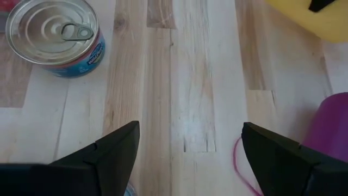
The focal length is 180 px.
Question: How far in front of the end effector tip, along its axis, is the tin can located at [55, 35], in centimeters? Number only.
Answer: 9.6

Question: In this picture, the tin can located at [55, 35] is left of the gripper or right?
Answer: left

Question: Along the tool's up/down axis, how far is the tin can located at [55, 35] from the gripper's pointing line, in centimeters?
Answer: 5.4 up

